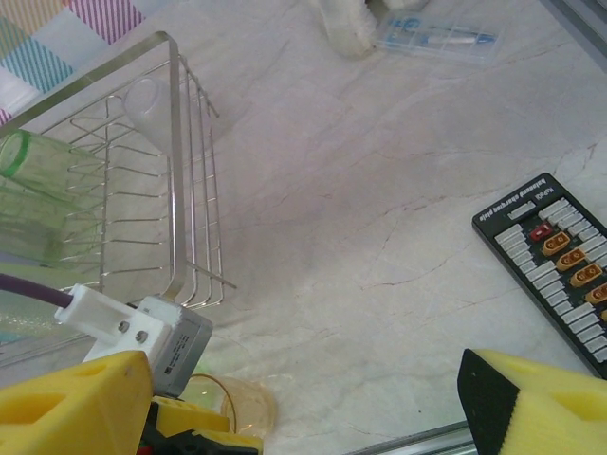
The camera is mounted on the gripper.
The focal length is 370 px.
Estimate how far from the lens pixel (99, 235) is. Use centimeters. 51.2
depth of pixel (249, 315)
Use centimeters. 38.0
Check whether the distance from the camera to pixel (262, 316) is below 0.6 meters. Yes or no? Yes.
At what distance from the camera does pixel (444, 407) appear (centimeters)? 28.4
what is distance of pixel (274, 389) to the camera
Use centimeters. 34.5
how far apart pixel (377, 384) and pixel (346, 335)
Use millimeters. 48
